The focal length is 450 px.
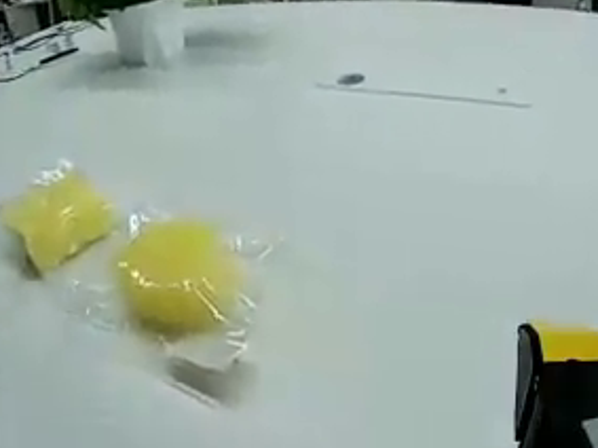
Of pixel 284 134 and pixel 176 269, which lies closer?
pixel 176 269

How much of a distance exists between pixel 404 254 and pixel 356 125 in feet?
0.72

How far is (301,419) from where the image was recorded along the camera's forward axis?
0.742ft

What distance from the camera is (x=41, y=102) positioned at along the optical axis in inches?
28.71

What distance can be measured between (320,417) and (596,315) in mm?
185

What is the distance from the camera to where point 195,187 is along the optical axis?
425mm

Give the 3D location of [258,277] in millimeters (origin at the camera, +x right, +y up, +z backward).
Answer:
(-28, -39, -319)

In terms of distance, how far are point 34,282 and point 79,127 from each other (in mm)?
343

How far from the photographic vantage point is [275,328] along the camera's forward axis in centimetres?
28.0

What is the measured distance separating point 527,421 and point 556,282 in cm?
22.3

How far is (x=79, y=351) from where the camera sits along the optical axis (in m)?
0.27

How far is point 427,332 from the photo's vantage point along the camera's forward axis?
0.860 ft

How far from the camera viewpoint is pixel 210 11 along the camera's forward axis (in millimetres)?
1240

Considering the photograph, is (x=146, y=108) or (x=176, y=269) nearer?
(x=176, y=269)

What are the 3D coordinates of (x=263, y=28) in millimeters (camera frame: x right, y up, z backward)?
(-78, 443, -942)

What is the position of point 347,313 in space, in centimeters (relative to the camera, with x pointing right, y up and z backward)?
(3.2, -5.9, -28.4)

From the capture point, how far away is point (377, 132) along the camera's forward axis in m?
0.48

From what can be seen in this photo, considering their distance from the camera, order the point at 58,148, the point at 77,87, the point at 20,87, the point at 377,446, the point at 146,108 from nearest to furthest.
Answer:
the point at 377,446
the point at 58,148
the point at 146,108
the point at 77,87
the point at 20,87

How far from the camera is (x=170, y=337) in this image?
0.28m

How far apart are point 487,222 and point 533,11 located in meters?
0.83

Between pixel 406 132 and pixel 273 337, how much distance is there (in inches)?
11.40

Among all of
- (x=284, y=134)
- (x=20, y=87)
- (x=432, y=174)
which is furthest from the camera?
(x=20, y=87)

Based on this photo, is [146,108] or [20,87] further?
[20,87]
